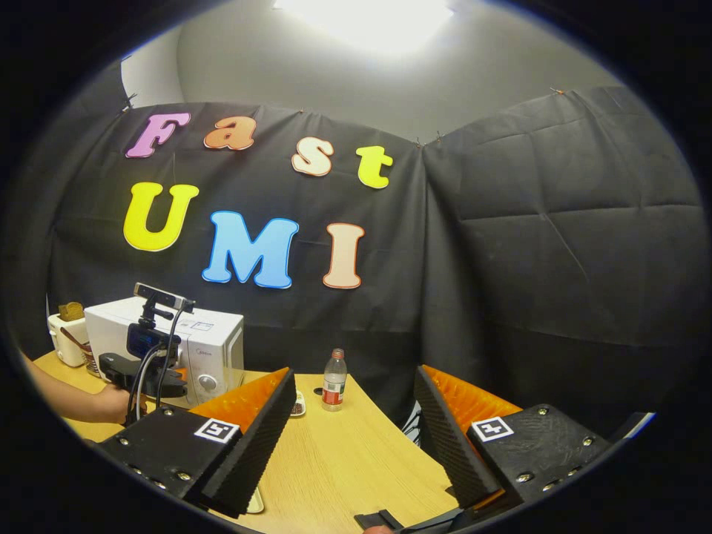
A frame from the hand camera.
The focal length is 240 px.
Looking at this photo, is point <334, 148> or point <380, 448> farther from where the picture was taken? Point <334, 148>
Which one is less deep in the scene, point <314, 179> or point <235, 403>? Point <235, 403>
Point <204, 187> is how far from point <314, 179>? 47.6 cm
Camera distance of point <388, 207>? 104.8 cm
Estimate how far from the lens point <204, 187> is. 77.0 cm
